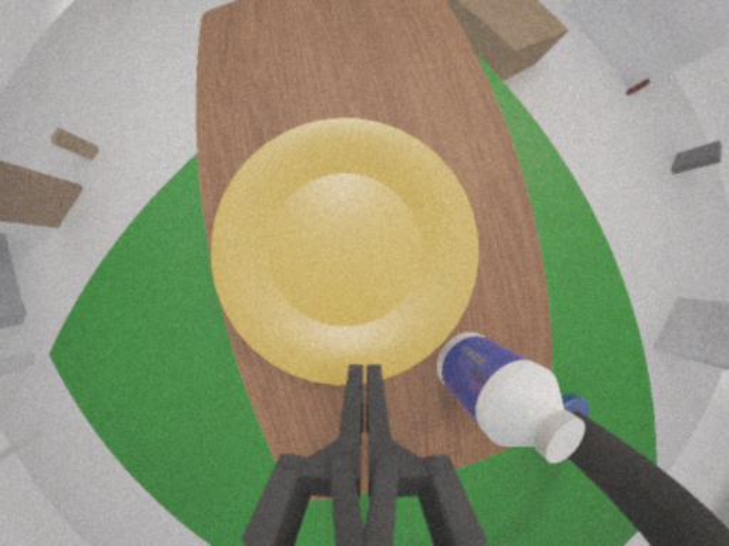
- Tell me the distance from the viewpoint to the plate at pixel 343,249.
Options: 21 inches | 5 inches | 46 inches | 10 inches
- 10 inches
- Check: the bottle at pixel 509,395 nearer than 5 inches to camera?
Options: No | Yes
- No
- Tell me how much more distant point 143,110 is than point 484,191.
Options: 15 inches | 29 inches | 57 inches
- 29 inches
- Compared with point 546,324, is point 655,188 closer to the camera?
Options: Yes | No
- No
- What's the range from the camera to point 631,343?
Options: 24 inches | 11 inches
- 11 inches
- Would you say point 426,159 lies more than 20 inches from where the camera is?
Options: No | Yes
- No
